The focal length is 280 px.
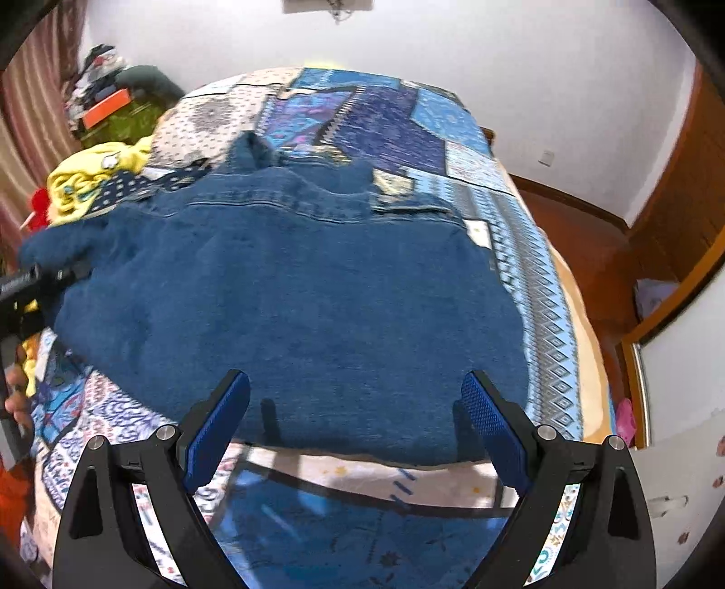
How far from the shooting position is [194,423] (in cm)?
7.2

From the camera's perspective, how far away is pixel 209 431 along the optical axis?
0.07 m

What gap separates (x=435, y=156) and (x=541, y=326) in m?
0.37

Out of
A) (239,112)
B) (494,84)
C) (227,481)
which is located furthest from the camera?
(494,84)

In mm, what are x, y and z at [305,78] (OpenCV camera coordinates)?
(-125, -569, 544)

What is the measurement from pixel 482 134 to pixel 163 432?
773 mm

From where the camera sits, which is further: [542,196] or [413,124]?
[542,196]

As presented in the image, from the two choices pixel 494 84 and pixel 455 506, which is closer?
pixel 455 506

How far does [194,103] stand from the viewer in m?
0.45

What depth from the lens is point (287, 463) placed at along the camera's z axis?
15.0cm

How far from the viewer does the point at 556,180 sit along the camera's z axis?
1.24m

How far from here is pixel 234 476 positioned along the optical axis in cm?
13.6

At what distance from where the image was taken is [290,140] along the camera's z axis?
0.44 meters

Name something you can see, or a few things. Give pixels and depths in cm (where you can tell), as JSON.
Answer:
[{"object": "patchwork bedspread", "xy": [535, 254], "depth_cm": 29.4}, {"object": "wooden floor", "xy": [589, 254], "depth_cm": 109.6}, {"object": "dotted navy cloth", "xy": [136, 186], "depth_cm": 36.5}, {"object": "curtain", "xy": [38, 98]}, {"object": "large blue denim jacket", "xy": [290, 281]}, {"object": "yellow garment", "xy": [91, 177]}]

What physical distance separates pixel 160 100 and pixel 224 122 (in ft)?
4.17

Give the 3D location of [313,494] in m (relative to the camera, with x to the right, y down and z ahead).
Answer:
(-0.024, 0.117, 0.137)

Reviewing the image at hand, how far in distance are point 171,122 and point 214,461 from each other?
0.70m

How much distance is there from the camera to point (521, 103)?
37.50 inches
